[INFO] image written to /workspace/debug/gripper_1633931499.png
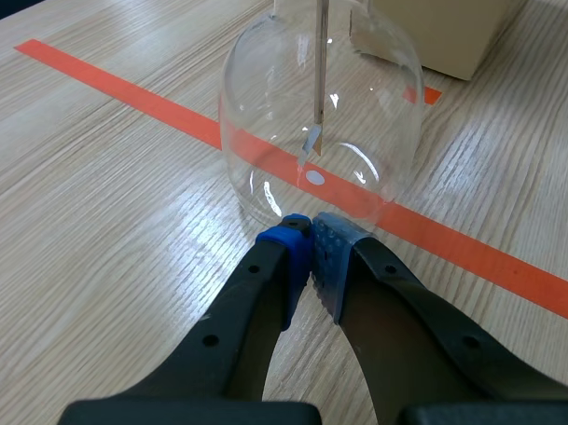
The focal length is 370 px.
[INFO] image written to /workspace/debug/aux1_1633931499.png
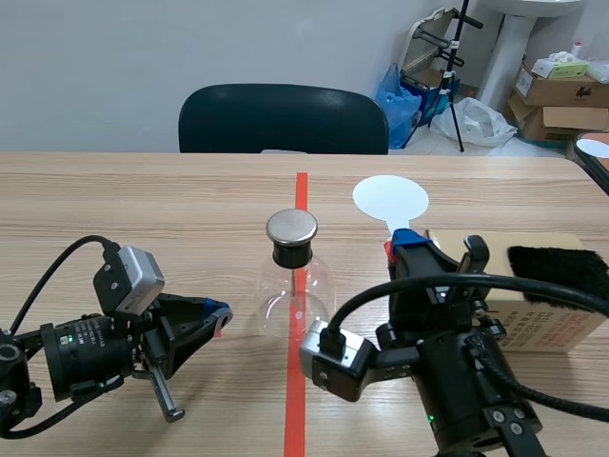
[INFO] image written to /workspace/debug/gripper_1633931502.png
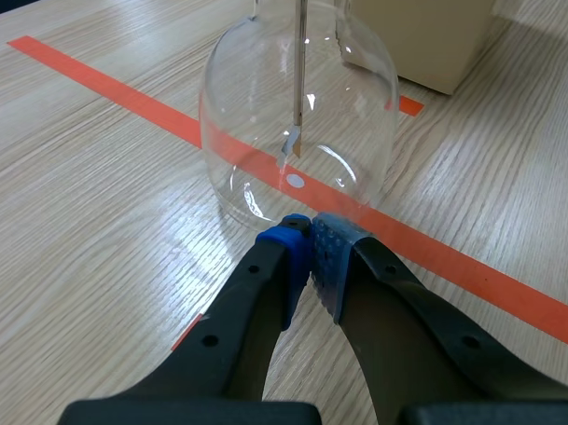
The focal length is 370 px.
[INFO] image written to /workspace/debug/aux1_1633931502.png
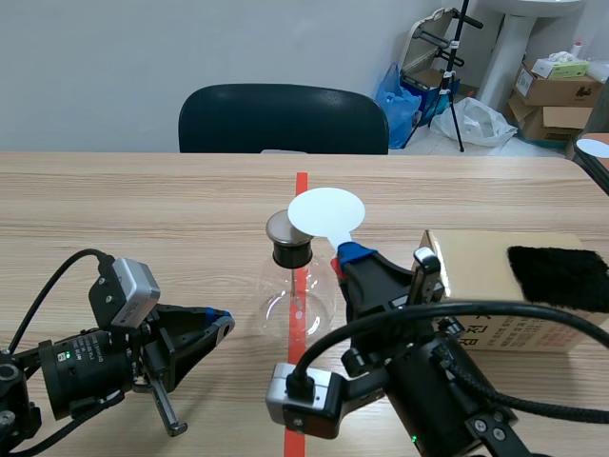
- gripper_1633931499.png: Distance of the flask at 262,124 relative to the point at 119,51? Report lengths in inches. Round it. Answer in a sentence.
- The estimated distance from the flask at 262,124 to the point at 119,51 is 9 inches.
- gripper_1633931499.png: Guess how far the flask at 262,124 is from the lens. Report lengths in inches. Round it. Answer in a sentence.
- The distance from the camera to the flask at 262,124 comes out to 6 inches.
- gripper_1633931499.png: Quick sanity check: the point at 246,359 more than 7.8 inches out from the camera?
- no
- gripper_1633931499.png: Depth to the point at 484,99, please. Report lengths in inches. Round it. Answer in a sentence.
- Seen from the camera, the point at 484,99 lies at a depth of 10 inches.
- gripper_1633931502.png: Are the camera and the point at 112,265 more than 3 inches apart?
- yes
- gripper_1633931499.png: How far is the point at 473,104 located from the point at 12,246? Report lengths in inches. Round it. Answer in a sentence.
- The distance separating the point at 473,104 and the point at 12,246 is roughly 12 inches.
